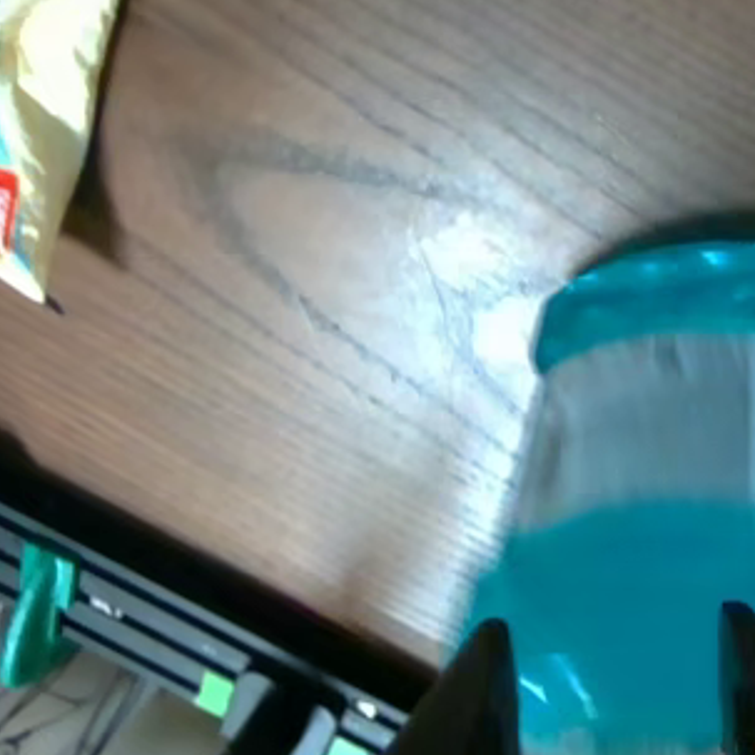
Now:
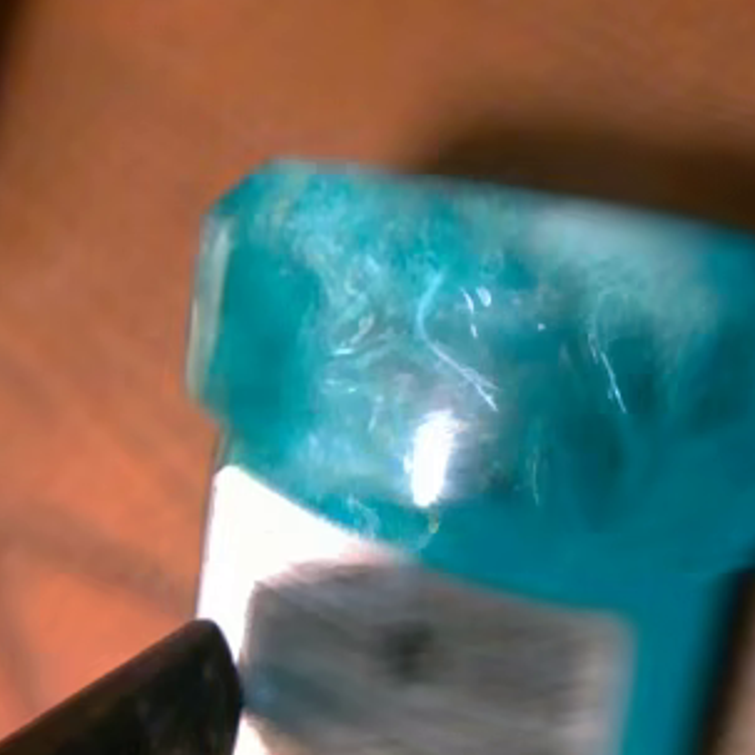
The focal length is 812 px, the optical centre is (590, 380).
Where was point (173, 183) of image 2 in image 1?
out of view
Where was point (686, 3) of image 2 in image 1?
out of view
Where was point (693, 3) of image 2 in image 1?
out of view
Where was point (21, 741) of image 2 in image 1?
on the gripper
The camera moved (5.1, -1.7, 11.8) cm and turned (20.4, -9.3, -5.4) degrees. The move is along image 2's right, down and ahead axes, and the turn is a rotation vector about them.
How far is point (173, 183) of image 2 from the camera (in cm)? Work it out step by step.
Same point in image 1: out of view, so can't triangulate
Depth ≈ 14.2 cm
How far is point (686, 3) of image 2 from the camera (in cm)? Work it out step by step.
Same point in image 1: out of view, so can't triangulate
Depth ≈ 10.5 cm
